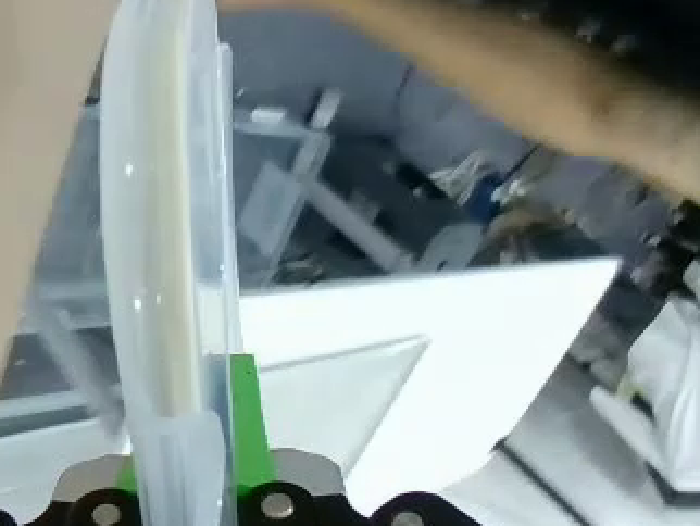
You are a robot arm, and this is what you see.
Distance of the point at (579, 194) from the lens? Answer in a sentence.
It's 347 centimeters away.
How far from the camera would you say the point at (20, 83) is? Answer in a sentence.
Its depth is about 47 centimeters.
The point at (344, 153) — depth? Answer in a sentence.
I'd estimate 210 centimeters.
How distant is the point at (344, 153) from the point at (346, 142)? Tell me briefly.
Around 4 centimeters, point to point.
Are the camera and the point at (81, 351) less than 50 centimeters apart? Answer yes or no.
No
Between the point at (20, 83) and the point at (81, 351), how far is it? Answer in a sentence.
It's about 65 centimeters.
